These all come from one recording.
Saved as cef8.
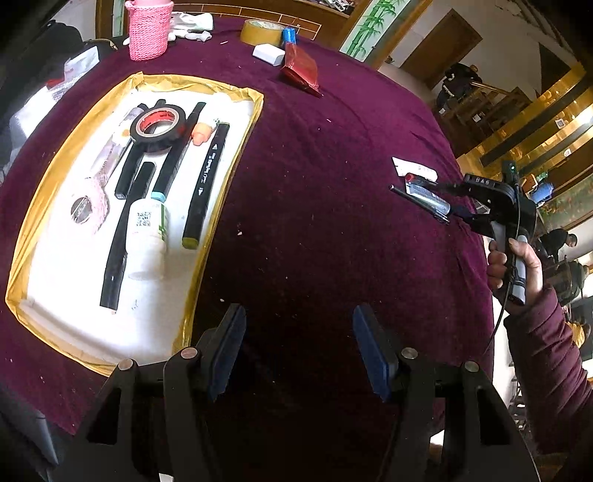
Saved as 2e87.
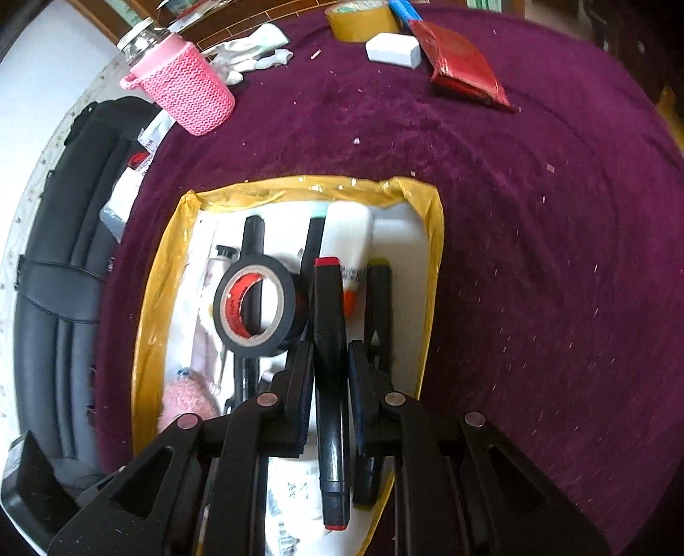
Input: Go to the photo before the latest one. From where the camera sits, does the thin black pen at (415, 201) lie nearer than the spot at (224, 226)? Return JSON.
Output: {"result": false}
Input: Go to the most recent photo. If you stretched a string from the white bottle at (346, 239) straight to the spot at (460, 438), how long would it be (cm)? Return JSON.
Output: {"result_cm": 11}
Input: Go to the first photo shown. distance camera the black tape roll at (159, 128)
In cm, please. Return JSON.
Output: {"result_cm": 19}
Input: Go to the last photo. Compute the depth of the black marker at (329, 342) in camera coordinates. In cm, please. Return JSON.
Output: {"result_cm": 11}
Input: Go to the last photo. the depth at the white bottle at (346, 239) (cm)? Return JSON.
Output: {"result_cm": 14}
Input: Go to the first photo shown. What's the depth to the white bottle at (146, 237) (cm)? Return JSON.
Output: {"result_cm": 13}
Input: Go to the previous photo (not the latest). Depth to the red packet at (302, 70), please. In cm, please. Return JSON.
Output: {"result_cm": 30}
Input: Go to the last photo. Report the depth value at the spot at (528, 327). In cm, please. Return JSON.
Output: {"result_cm": 12}
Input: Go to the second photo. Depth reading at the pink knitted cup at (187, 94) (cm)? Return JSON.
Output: {"result_cm": 21}
